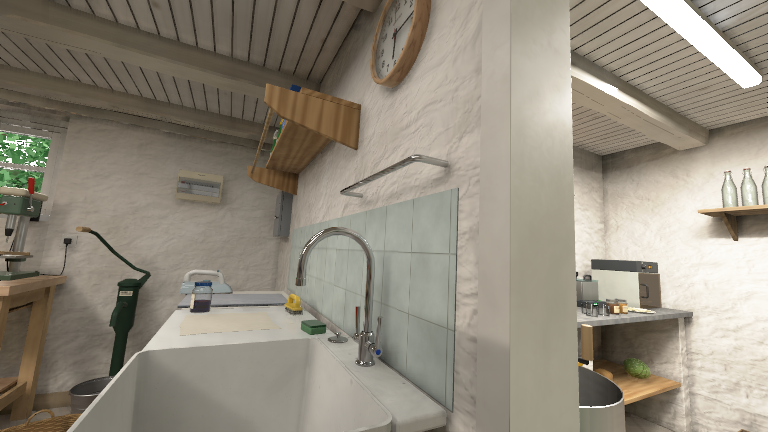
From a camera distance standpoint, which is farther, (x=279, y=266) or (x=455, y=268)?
(x=279, y=266)

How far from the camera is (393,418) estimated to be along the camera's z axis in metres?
0.546

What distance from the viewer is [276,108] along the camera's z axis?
1.062 m

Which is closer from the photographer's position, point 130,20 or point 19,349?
point 130,20

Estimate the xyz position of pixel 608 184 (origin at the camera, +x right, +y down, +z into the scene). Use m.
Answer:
(2.118, -0.297, 2.830)

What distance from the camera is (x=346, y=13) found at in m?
1.355

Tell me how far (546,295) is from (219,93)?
239.6 centimetres

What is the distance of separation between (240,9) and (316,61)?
0.441 m

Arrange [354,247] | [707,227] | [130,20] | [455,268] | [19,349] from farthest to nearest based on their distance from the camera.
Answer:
[707,227]
[19,349]
[130,20]
[354,247]
[455,268]

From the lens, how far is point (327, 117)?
3.761ft

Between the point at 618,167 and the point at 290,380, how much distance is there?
3210 mm

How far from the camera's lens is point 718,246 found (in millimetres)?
2151

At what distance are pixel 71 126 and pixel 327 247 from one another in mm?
2310

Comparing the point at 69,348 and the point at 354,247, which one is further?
the point at 69,348

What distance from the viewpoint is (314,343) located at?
3.285ft

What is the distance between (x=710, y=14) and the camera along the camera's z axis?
49.48 inches

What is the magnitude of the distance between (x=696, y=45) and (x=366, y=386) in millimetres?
1953

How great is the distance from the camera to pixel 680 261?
7.620 feet

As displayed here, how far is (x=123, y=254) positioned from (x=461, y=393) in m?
2.715

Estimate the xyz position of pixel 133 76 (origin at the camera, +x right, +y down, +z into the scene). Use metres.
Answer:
(-1.649, -0.918, 1.974)

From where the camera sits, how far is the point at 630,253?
261.7cm

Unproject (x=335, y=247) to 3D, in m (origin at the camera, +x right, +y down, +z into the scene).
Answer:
(-0.211, 0.137, 1.307)

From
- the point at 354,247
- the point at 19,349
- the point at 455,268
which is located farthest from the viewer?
the point at 19,349
